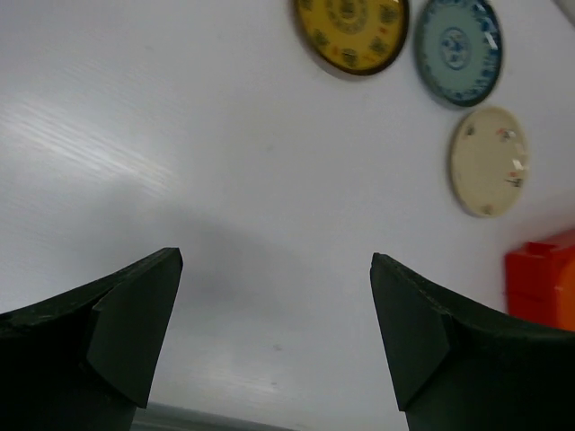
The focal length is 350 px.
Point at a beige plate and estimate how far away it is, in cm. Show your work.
Pixel: (490, 152)
Edges: (489, 108), (489, 216)
Apparent span = 216 - 108 = 108 px
Real span ≈ 14.6 cm
Distance = focal length · real span / apparent span = 350 · 14.6 / 108 = 47.3 cm
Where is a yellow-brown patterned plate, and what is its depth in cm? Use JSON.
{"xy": [358, 35], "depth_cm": 38.4}
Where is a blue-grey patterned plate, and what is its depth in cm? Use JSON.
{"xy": [458, 33], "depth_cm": 43.9}
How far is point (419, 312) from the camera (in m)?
0.094
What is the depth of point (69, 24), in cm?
28.3
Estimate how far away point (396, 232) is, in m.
0.428
